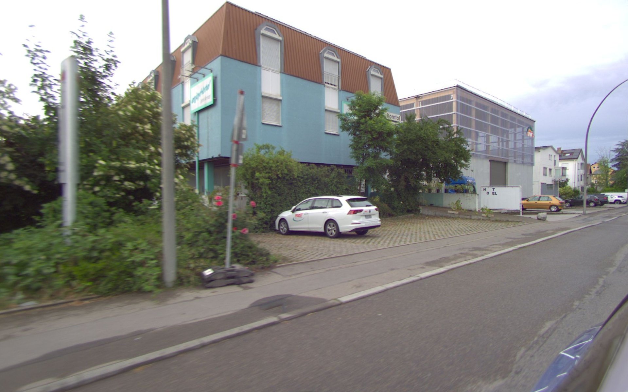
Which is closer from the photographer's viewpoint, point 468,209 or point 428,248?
point 428,248

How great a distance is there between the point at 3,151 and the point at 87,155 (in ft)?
6.13

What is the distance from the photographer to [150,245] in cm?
534

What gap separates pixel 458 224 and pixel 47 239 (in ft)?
48.3

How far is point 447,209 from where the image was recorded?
70.0 ft

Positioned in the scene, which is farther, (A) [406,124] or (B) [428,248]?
(A) [406,124]

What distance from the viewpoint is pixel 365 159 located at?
17314 millimetres

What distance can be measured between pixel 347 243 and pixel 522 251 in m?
4.66

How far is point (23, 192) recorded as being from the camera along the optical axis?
901 cm

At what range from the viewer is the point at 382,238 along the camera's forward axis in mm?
10429

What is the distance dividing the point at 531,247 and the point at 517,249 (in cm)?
60

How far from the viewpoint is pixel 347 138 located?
72.1 feet

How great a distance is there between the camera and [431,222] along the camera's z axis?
637 inches

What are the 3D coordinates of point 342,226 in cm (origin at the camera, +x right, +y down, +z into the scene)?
(107, 111, 1075)

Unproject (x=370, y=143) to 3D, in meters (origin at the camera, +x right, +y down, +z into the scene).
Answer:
(3.20, -2.51, 17.28)

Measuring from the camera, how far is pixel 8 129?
295 inches

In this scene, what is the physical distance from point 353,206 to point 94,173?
287 inches

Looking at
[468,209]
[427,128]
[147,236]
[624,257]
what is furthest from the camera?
[468,209]

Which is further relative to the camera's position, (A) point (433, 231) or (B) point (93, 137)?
(A) point (433, 231)

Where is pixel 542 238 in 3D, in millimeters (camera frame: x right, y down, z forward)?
(7683, 1482, 10715)

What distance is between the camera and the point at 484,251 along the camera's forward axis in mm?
8492

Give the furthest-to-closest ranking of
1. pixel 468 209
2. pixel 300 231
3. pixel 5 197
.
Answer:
pixel 468 209, pixel 300 231, pixel 5 197

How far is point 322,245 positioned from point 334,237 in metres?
1.69
